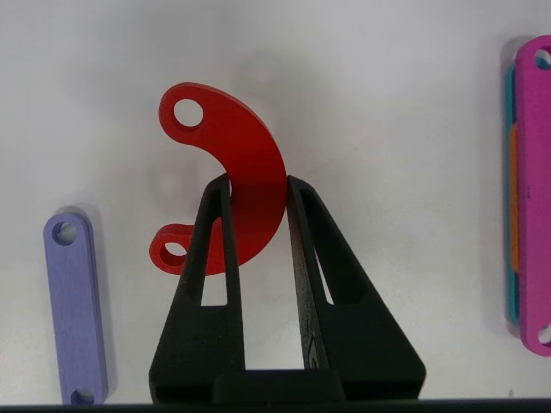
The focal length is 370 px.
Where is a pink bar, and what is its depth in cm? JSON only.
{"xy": [543, 195], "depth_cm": 14.9}
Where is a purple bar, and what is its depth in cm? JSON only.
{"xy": [74, 307], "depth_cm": 15.6}
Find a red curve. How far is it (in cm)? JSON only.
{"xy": [236, 171], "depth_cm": 12.3}
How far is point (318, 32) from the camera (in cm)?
15.9
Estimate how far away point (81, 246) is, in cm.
15.5
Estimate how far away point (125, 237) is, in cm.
16.2
